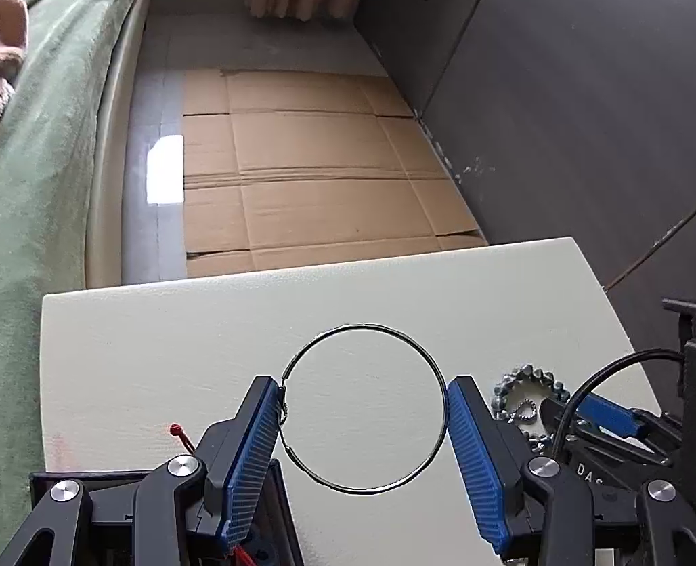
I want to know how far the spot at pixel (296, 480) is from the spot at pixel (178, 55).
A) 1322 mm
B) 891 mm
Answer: A
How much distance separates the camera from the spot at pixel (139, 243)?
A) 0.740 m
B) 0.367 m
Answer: A
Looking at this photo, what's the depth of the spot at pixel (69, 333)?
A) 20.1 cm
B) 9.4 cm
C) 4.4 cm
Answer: A
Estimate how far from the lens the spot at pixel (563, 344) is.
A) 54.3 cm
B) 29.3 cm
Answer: B
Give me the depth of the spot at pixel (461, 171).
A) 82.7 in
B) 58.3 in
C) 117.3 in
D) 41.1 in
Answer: D
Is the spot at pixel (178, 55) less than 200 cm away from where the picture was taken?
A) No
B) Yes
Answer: B
